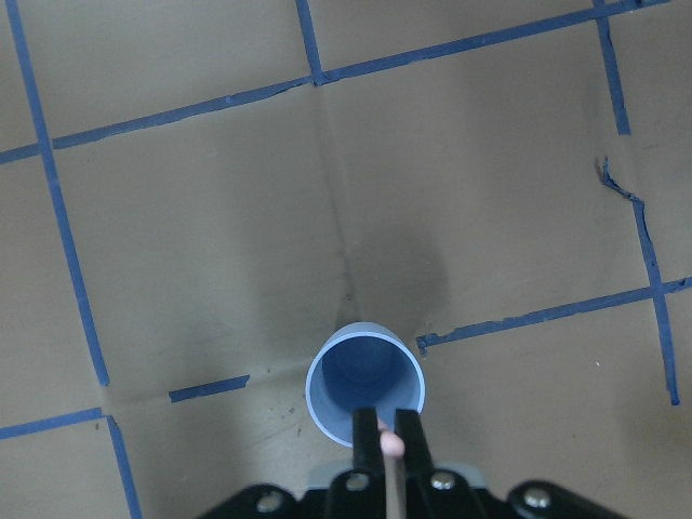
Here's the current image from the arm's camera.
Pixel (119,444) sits 445 mm from the camera.
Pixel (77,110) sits 430 mm from the camera.
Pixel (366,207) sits 426 mm from the camera.
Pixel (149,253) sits 435 mm from the camera.
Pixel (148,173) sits 431 mm from the camera.
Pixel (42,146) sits 432 mm from the camera.
